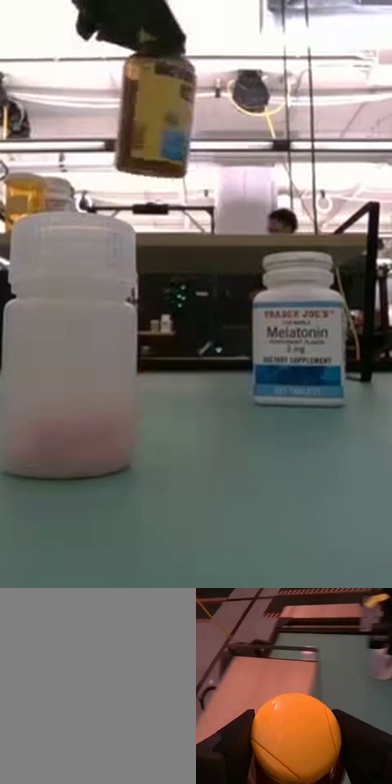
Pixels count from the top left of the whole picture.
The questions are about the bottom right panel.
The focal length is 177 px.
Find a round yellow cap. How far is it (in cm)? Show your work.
Pixel: (295, 737)
Edge pixels: (251, 738), (341, 738)
Span in pixels = 341 - 251 = 90 px
Actual span ≈ 4.4 cm
Distance from the camera = focal length * actual span / span in pixels = 177 * 4.4 / 90 = 8.7 cm
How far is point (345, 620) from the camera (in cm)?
60.5
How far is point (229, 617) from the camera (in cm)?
250.3
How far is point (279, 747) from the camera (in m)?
0.08
